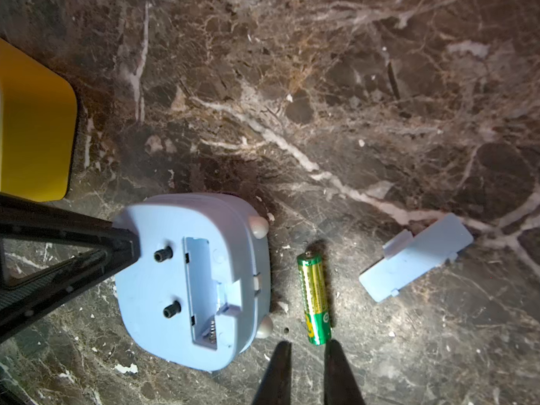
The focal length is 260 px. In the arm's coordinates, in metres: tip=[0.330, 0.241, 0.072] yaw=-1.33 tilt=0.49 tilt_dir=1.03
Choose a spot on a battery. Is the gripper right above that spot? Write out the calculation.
Battery: pixel (309, 259)
Going straight down, the gripper lands at: (342, 286)
Gap right in the picture ≈ -0.016 m
Gap up in the picture ≈ 0.017 m
Picture right, in the arm's axes = (cos(yaw), sin(yaw)) = (cos(-1.33), sin(-1.33)) = (0.238, -0.971)
Picture up, in the arm's axes = (-sin(yaw), cos(yaw)) = (0.971, 0.238)
Move = gap right * picture right + gap up * picture up = -0.016 * (0.238, -0.971) + 0.017 * (0.971, 0.238) = (0.013, 0.020) m
New position = tip + move = (0.330, 0.241) + (0.013, 0.020) = (0.343, 0.261) m
Distance to move = sqrt(0.013^2 + 0.020^2) = 0.024 m
Lined up (within 0.02 m)? 0.024 >= 0.02, so no
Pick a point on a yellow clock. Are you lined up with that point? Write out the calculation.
Yellow clock: pixel (7, 126)
Going straight down, the gripper lands at: (342, 286)
Gap right in the picture ≈ -0.219 m
Gap up in the picture ≈ 0.088 m
Picture right, in the arm's axes = (cos(yaw), sin(yaw)) = (cos(-1.33), sin(-1.33)) = (0.238, -0.971)
Picture up, in the arm's axes = (-sin(yaw), cos(yaw)) = (0.971, 0.238)
Move = gap right * picture right + gap up * picture up = -0.219 * (0.238, -0.971) + 0.088 * (0.971, 0.238) = (0.033, 0.234) m
New position = tip + move = (0.330, 0.241) + (0.033, 0.234) = (0.363, 0.475) m
Distance to move = sqrt(0.033^2 + 0.234^2) = 0.236 m
Lined up (within 0.02 m)? 0.236 >= 0.02, so no
